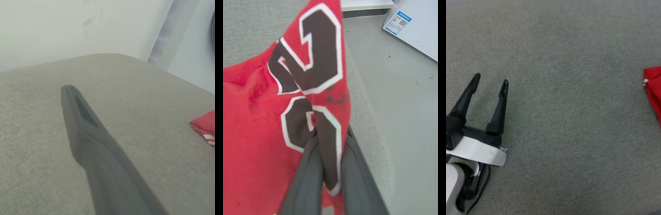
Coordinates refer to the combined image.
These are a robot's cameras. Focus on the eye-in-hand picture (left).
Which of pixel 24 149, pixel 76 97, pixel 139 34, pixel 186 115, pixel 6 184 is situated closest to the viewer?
pixel 76 97

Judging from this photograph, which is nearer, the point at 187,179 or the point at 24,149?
the point at 24,149

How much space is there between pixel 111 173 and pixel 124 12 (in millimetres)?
866

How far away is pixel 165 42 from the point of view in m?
1.121

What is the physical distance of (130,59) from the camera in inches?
23.15

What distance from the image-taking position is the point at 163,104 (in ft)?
1.426

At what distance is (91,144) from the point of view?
3.12 inches

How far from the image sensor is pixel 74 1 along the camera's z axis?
66.6 centimetres

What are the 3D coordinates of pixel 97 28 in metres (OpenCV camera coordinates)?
(-0.028, -0.258, 0.803)

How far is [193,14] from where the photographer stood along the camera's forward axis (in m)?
1.007

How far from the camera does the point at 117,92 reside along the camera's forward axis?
1.399 ft

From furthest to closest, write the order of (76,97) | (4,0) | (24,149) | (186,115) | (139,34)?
(139,34)
(4,0)
(186,115)
(24,149)
(76,97)

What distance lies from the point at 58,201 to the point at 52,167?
0.119 feet

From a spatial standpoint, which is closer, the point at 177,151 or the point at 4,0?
the point at 177,151

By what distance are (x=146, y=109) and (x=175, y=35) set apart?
768 millimetres

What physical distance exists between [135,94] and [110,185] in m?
0.373

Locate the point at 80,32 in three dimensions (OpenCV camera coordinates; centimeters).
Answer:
(-7.7, -23.4, 75.4)

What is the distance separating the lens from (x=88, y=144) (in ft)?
0.263

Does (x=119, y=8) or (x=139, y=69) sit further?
(x=119, y=8)

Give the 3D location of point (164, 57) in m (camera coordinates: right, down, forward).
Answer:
(0.233, -0.216, 1.140)

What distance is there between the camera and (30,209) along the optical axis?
0.656ft

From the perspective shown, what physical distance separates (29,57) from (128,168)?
62.4cm

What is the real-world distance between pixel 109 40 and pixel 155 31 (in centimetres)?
27.9
